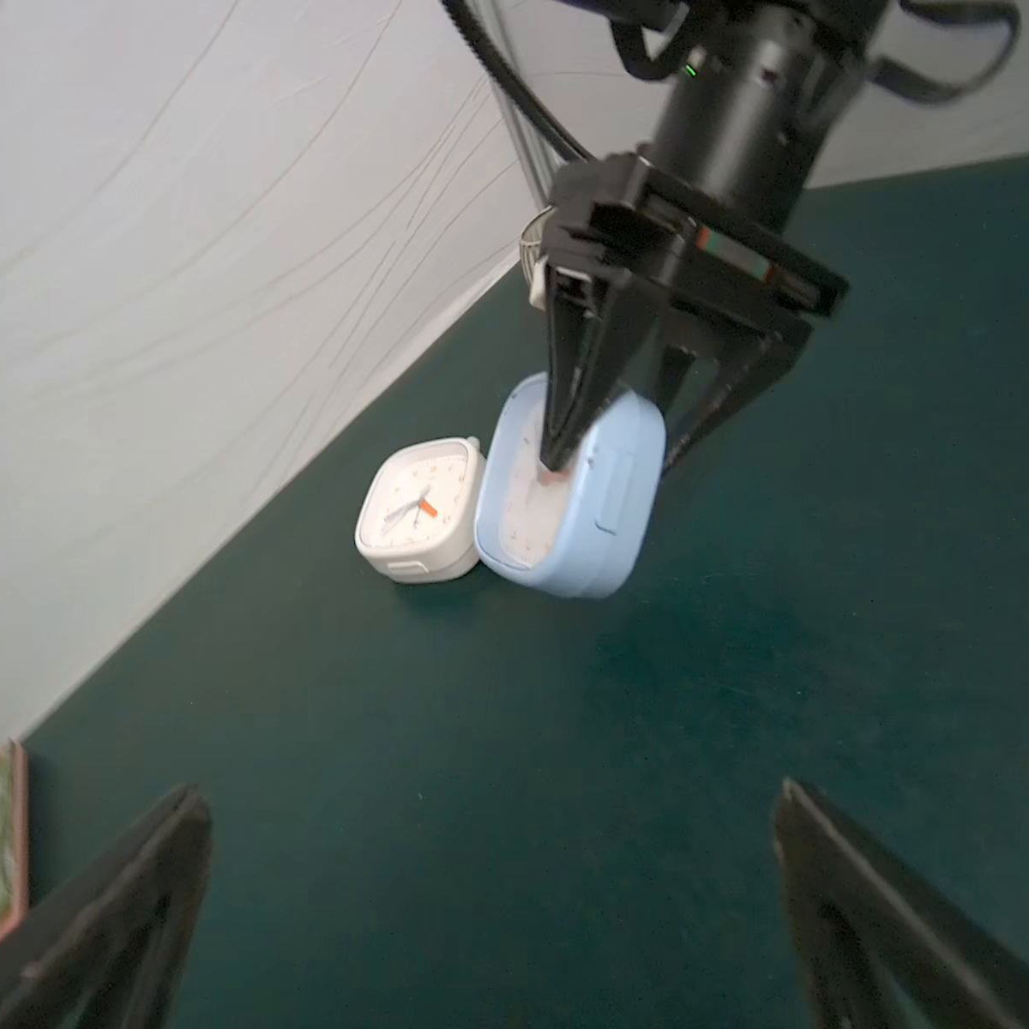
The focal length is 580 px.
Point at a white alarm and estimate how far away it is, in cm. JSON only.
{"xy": [417, 544], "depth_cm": 36.1}
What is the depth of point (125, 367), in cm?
51.2
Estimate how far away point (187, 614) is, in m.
0.506
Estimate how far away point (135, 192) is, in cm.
49.8
